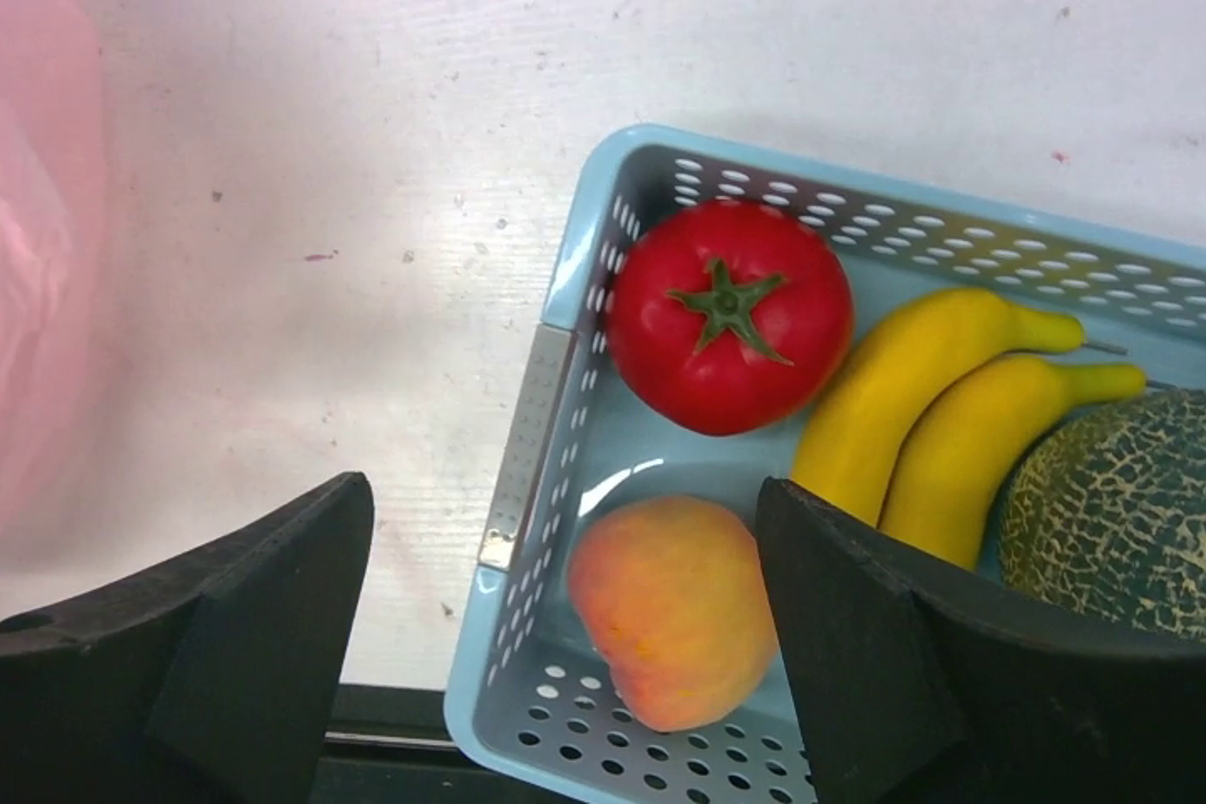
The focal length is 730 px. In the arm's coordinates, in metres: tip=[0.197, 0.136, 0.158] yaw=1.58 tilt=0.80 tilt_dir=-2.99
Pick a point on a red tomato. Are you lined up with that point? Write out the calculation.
Red tomato: at (729, 315)
Where the gripper would land, going straight down: (622, 414)
Error right in the image ~ 0.038 m
Error up in the image ~ 0.039 m
Image right, in the arm's axes = (cos(yaw), sin(yaw)) = (cos(1.58), sin(1.58)) = (-0.009, 1.000)
Image up, in the arm's axes = (-sin(yaw), cos(yaw)) = (-1.000, -0.009)
Move = error right * image right + error up * image up = 0.038 * (-0.009, 1.000) + 0.039 * (-1.000, -0.009) = (-0.039, 0.038) m
Target = tip + move = (0.197, 0.136) + (-0.039, 0.038) = (0.158, 0.174) m
Distance to move = sqrt((-0.039)**2 + 0.038**2) = 0.054 m
Lined up (within 0.02 m)? 0.054 >= 0.02, so no
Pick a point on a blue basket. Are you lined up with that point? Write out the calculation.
Blue basket: at (575, 285)
Where the gripper would land, going straight down: (622, 414)
Error right in the image ~ -0.009 m
Error up in the image ~ 0.047 m
Image right, in the arm's axes = (cos(yaw), sin(yaw)) = (cos(1.58), sin(1.58)) = (-0.009, 1.000)
Image up, in the arm's axes = (-sin(yaw), cos(yaw)) = (-1.000, -0.009)
Move = error right * image right + error up * image up = -0.009 * (-0.009, 1.000) + 0.047 * (-1.000, -0.009) = (-0.047, -0.009) m
Target = tip + move = (0.197, 0.136) + (-0.047, -0.009) = (0.150, 0.127) m
Distance to move = sqrt((-0.047)**2 + (-0.009)**2) = 0.048 m
Lined up (within 0.02 m)? 0.048 >= 0.02, so no
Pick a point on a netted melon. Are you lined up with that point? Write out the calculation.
Netted melon: at (1161, 511)
Where the gripper would land, going straight down: (622, 414)
Error right in the image ~ 0.149 m
Error up in the image ~ -0.013 m
Image right, in the arm's axes = (cos(yaw), sin(yaw)) = (cos(1.58), sin(1.58)) = (-0.009, 1.000)
Image up, in the arm's axes = (-sin(yaw), cos(yaw)) = (-1.000, -0.009)
Move = error right * image right + error up * image up = 0.149 * (-0.009, 1.000) + (-0.013) * (-1.000, -0.009) = (0.012, 0.149) m
Target = tip + move = (0.197, 0.136) + (0.012, 0.149) = (0.209, 0.285) m
Distance to move = sqrt(0.012**2 + 0.149**2) = 0.149 m
Lined up (within 0.02 m)? 0.149 >= 0.02, so no
